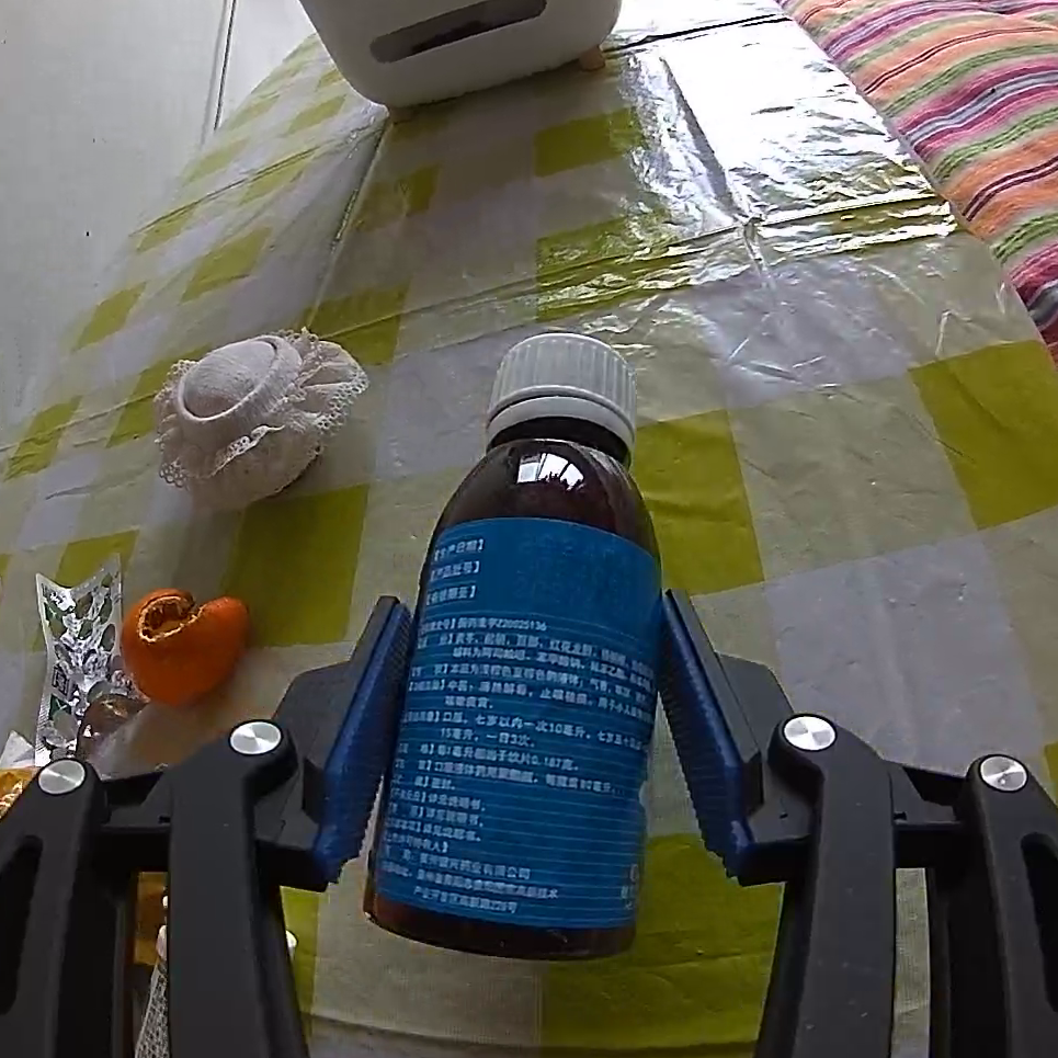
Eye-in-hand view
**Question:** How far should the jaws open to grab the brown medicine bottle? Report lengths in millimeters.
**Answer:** About 39 millimetres.

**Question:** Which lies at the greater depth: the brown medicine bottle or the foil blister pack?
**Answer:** The foil blister pack.

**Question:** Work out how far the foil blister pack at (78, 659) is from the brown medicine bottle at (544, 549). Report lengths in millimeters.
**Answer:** About 203 millimetres.

